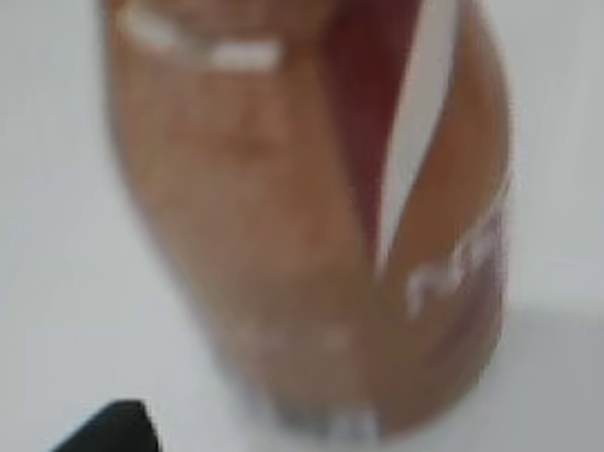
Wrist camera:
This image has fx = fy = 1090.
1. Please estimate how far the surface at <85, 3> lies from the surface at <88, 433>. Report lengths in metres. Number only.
0.134
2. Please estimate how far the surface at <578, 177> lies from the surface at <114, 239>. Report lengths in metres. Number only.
0.081
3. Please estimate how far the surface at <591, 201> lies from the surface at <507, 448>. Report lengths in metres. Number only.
0.048
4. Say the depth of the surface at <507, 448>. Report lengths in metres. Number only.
0.161
